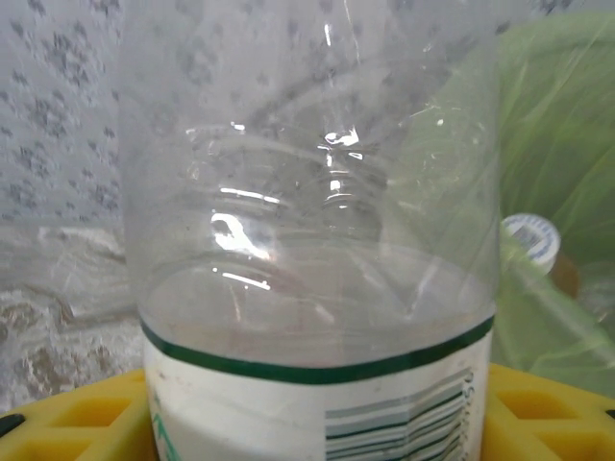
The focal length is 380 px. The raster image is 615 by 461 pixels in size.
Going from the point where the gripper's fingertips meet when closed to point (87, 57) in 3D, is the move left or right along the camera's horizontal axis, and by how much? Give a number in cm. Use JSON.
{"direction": "left", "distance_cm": 19.8}

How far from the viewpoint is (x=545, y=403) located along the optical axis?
70 mm

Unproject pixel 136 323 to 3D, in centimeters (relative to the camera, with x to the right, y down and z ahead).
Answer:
(-19.8, 10.6, 43.0)

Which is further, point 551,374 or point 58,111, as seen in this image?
point 58,111

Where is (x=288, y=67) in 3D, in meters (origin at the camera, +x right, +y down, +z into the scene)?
(-0.020, -0.160, 0.366)

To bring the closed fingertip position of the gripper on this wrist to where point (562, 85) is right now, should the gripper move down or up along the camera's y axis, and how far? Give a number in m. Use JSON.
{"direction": "up", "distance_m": 0.134}

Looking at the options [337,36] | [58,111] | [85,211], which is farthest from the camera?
[85,211]

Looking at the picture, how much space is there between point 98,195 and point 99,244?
0.212 ft

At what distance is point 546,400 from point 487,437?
1.6cm

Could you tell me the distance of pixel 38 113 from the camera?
38.4cm

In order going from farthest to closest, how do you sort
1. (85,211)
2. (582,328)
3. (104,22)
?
(85,211), (104,22), (582,328)

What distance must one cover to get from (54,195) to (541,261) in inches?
21.72

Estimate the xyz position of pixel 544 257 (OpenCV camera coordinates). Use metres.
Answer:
(0.115, 0.013, 0.181)

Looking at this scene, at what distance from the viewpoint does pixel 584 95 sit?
0.261 meters

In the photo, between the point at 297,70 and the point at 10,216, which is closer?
the point at 297,70

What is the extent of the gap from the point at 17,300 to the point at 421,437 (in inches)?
21.29

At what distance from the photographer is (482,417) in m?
0.064

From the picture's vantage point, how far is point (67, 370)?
40.1cm

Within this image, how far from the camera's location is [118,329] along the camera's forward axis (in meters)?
0.426

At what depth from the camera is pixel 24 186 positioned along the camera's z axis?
1.577ft

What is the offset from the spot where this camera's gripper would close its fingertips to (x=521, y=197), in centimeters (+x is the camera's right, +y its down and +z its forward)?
(19.0, -6.6, 24.1)

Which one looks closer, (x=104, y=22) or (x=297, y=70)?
(x=104, y=22)

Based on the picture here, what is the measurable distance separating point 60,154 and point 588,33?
507mm

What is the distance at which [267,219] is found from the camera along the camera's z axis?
299 mm

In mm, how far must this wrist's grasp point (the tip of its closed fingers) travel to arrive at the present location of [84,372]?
407

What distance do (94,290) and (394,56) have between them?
429 mm

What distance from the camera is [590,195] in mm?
326
